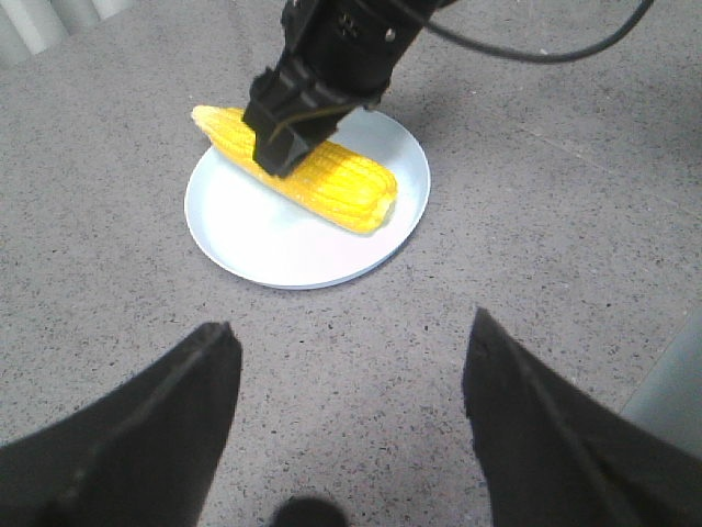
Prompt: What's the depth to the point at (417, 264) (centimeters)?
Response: The point at (417, 264) sits about 37.1 centimeters away.

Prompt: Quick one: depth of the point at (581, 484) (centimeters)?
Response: Maybe 7.4 centimeters.

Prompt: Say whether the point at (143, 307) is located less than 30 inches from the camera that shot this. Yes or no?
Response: Yes

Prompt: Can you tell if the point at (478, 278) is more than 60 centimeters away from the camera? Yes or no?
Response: No

